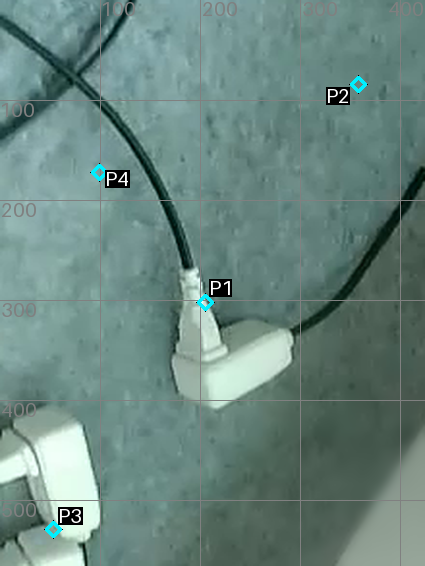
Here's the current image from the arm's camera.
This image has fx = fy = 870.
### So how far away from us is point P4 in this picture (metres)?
0.364

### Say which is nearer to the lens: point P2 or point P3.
point P3

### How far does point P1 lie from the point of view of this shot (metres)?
0.375

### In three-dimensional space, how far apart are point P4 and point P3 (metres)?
0.149

